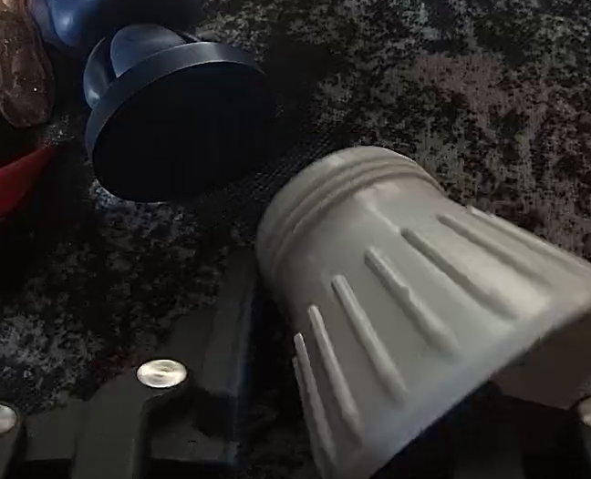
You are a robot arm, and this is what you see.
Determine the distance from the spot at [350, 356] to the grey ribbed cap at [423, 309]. roughly 1.3cm
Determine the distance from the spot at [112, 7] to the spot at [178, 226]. roughly 6.4cm
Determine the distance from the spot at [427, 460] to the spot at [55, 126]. roughly 15.3cm
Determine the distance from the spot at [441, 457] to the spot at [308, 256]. roughly 4.9cm
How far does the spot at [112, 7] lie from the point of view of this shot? roughly 14.1cm
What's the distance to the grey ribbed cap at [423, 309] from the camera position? roughly 8.1cm
